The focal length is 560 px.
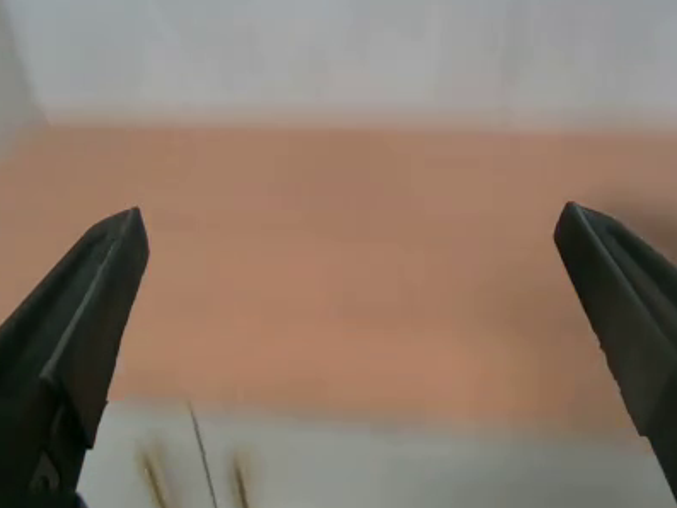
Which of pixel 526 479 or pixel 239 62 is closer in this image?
pixel 526 479

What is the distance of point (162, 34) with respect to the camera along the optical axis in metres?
0.85

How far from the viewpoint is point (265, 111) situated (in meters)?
0.84

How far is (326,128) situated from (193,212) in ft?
0.85

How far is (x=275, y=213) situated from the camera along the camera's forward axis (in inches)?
24.16

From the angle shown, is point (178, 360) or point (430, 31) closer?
point (178, 360)

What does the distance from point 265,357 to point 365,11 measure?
0.58m

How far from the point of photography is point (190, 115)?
32.81 inches

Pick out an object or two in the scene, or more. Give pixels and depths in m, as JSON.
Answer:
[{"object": "countertop", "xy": [365, 261], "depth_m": 0.546}]

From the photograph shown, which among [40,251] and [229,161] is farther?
[229,161]

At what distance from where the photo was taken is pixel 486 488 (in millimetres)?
509

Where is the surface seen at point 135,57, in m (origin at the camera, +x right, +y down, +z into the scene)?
(-0.325, -0.316, 0.878)

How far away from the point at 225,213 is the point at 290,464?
27.2 centimetres

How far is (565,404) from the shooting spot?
41.4cm

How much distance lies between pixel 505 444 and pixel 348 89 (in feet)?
2.02

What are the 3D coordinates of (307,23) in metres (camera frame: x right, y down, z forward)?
(-0.046, -0.347, 0.834)

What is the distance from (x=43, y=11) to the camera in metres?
0.84

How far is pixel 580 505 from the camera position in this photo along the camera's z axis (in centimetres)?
52.3
